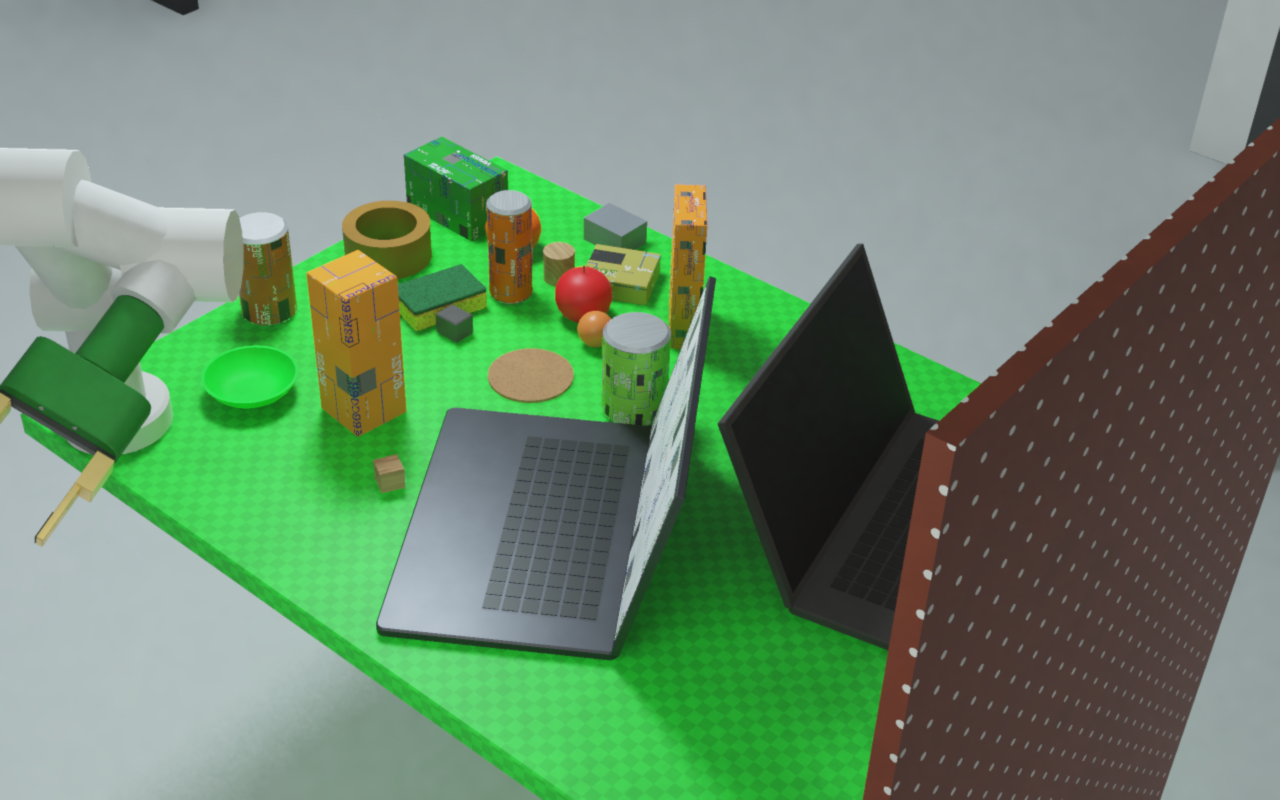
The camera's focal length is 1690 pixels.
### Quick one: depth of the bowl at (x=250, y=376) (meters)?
around 1.92 m

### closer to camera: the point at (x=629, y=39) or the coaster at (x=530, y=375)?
the coaster at (x=530, y=375)

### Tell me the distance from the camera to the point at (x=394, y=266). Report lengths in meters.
around 2.08 m

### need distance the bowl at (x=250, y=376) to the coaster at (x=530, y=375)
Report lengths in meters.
around 0.32 m

